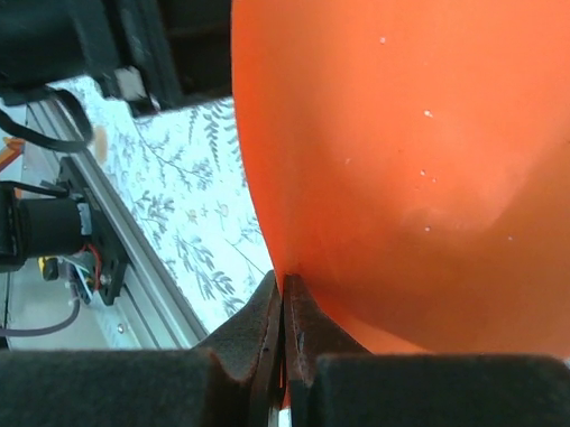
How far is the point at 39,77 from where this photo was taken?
170 mm

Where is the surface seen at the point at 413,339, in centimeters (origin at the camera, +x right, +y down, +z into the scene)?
(4.6, 4.5, 15.6)

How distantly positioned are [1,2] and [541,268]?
0.200m

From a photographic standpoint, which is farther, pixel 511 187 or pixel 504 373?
pixel 511 187

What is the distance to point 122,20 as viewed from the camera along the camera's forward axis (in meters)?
0.146

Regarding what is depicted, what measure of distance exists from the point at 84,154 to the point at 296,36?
1.377 feet

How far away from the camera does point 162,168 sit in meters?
0.357

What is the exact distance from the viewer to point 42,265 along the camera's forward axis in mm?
585

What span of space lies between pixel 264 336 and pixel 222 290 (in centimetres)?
21.8

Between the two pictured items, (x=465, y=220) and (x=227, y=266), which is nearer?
(x=465, y=220)

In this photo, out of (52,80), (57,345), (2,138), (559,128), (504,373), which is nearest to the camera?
(504,373)

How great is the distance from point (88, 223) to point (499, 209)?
0.421 metres

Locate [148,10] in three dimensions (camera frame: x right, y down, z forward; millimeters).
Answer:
(-43, -65, 141)

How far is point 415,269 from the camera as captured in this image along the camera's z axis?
0.161 meters

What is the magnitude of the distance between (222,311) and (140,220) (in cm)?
14.0

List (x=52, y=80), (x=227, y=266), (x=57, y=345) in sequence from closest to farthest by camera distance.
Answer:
(x=52, y=80) < (x=227, y=266) < (x=57, y=345)

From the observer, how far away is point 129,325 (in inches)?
16.86

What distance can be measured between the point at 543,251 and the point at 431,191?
0.135 ft

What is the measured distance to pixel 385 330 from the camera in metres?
0.156

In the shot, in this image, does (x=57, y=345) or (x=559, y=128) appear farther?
(x=57, y=345)

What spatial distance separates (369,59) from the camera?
15.5 cm

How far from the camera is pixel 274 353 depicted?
0.281 feet

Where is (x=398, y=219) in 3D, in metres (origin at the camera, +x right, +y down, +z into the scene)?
(0.042, 0.002, 0.162)
